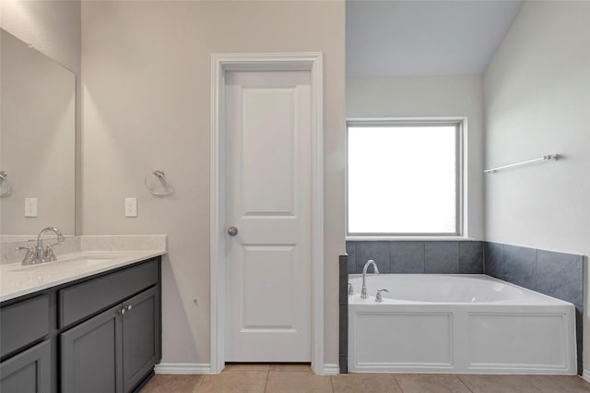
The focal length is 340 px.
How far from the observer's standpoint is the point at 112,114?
2.27 meters

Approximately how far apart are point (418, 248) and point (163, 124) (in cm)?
241

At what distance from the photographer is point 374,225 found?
11.1 ft

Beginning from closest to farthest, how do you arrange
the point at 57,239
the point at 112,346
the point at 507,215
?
the point at 112,346 < the point at 57,239 < the point at 507,215

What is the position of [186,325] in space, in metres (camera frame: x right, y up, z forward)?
(-0.71, -0.85, 2.25)

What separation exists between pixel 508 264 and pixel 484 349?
3.08ft

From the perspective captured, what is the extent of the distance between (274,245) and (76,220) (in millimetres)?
1293

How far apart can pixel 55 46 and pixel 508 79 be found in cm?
332

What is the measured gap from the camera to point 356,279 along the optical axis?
301cm

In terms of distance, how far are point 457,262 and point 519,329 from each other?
1.00m

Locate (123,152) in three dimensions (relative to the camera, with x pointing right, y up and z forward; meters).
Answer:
(-1.14, 0.29, 2.27)

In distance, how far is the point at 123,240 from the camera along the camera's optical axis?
224cm

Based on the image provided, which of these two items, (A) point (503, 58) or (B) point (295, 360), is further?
(A) point (503, 58)

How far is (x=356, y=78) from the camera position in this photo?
10.6 feet

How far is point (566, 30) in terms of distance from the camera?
2275 mm

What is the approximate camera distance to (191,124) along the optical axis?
226cm

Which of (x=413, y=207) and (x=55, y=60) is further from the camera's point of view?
(x=413, y=207)

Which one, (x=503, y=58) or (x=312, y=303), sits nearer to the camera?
(x=312, y=303)

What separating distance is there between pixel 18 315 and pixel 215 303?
3.84 ft

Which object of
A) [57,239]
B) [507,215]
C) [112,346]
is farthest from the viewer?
[507,215]

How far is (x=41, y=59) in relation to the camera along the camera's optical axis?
1.96 meters

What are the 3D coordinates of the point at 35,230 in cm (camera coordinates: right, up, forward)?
(-143, -19, 189)

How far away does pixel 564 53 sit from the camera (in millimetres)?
2293
